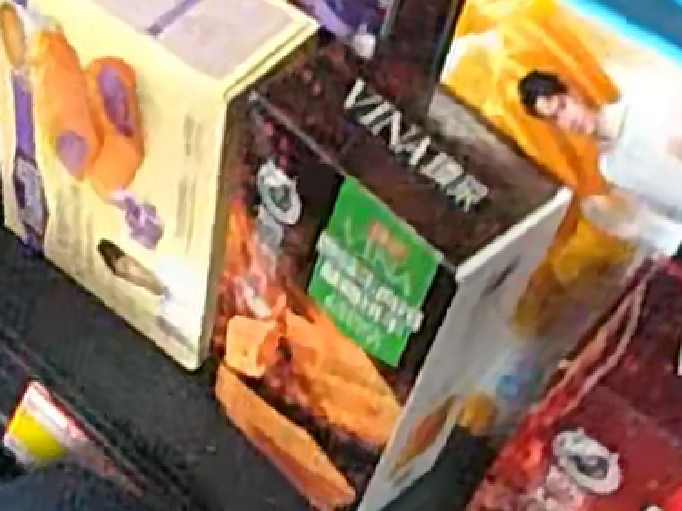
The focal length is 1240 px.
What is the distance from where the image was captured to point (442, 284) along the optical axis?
37.6cm

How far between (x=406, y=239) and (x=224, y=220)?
0.312 feet

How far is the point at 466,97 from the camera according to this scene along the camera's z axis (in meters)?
0.420

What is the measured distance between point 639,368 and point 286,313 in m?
0.132

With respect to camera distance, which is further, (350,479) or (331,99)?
(350,479)

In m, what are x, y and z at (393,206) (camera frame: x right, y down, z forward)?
(0.015, -0.015, 0.379)

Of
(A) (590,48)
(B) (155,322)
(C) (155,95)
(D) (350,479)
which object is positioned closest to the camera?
(A) (590,48)

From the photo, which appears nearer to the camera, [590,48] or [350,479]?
[590,48]

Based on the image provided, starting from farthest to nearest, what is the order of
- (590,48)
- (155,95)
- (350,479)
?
(350,479) → (155,95) → (590,48)

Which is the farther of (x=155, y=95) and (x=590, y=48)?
(x=155, y=95)

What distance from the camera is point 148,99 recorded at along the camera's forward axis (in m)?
0.435

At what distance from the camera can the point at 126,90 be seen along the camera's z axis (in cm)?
43.8

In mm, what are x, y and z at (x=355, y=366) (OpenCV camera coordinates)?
(4, 38, 433)

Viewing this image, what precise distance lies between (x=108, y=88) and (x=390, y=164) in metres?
0.117

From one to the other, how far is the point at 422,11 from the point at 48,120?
15.9cm

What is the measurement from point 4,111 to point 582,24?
0.245 metres

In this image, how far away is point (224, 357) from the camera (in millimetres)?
502

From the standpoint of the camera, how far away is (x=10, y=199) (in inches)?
21.69

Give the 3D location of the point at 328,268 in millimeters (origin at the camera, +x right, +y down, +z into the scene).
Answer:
(-5, 4, 407)

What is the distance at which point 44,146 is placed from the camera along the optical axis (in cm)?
49.7

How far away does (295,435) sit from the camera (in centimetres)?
49.4

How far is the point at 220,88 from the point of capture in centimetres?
41.7

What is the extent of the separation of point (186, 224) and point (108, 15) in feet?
0.285
